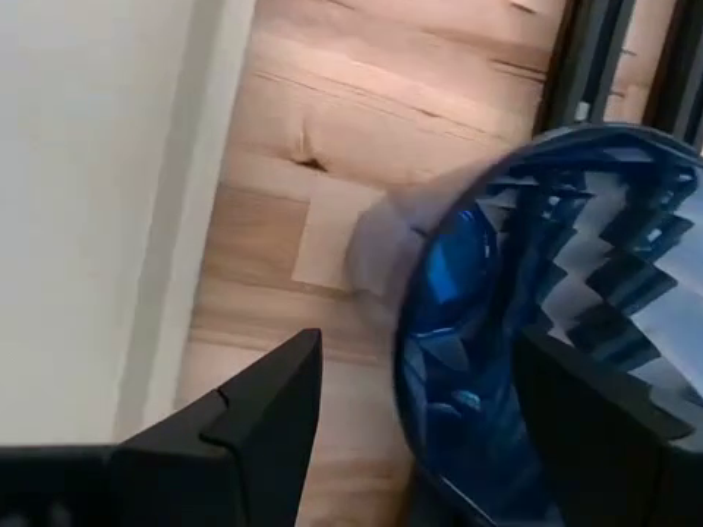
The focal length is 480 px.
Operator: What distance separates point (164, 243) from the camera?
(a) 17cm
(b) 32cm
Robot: a
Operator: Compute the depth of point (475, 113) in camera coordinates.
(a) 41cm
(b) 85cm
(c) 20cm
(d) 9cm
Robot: c
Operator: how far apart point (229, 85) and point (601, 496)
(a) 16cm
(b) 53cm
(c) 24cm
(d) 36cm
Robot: a
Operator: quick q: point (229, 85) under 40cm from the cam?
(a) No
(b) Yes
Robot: b
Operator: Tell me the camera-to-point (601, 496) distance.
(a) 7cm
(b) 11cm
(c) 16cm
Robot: a
